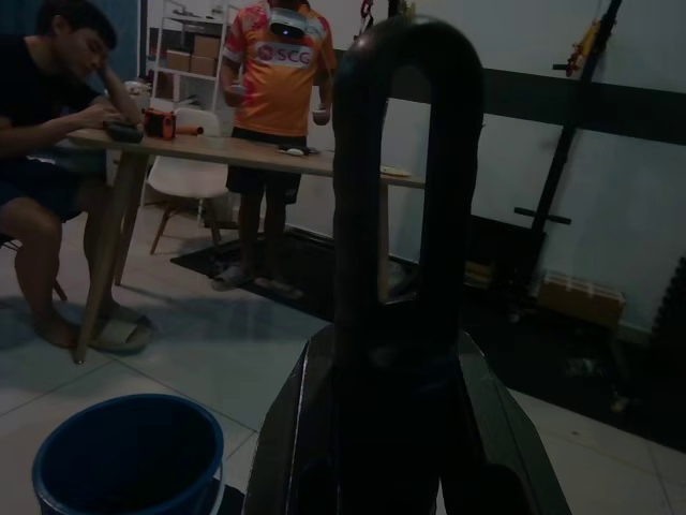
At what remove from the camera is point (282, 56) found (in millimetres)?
1683

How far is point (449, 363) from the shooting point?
2.92 inches

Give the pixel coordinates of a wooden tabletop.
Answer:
(248,150)

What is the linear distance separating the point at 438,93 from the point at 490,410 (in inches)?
2.03

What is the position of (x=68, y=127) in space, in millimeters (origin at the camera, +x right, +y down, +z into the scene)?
(-845, -386, 1329)

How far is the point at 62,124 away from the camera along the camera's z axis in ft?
4.336

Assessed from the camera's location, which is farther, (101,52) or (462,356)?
(101,52)

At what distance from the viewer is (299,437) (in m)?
0.069

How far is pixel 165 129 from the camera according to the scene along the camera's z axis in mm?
1373

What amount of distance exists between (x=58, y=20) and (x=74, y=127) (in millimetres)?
326

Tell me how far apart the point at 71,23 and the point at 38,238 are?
0.692m

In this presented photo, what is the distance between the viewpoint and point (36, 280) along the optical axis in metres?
1.251

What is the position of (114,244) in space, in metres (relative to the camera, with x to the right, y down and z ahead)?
(-0.677, -0.027, 1.281)

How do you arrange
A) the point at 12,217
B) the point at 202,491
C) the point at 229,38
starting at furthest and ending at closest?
the point at 229,38
the point at 12,217
the point at 202,491

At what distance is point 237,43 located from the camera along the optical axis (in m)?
1.712

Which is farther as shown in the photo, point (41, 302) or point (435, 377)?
point (41, 302)

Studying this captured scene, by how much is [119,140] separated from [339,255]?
51.95 inches

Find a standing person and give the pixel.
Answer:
(281, 107)

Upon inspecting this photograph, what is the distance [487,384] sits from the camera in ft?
0.252
